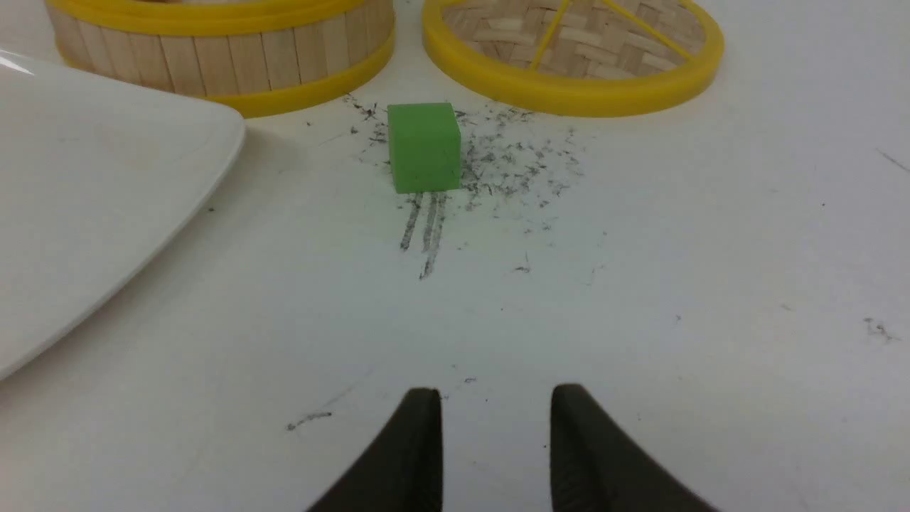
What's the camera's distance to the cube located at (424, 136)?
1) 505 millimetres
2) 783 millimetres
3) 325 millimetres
3

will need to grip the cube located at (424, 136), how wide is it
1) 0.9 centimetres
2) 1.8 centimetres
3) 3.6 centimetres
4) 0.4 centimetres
3

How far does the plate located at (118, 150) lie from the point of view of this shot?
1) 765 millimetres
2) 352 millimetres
2

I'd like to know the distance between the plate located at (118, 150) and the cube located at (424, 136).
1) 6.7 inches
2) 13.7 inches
1

